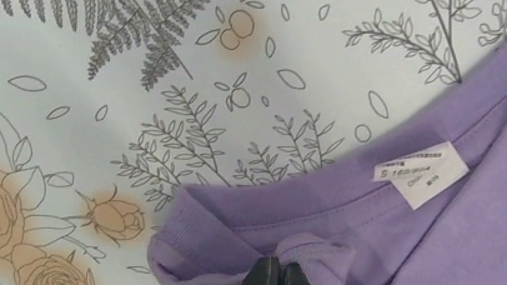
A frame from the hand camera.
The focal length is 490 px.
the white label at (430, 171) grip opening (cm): 2.4
